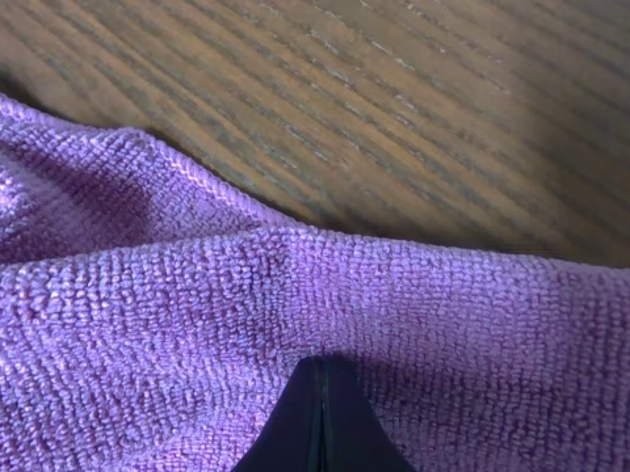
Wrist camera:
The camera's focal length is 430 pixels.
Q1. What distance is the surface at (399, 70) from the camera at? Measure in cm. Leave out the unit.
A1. 10.8

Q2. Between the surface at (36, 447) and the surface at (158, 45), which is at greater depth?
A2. surface at (158, 45)

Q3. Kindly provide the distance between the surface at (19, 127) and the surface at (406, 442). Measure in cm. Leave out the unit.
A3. 11.3

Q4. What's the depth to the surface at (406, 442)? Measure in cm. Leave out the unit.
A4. 9.1

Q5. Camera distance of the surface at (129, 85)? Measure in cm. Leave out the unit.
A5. 11.2

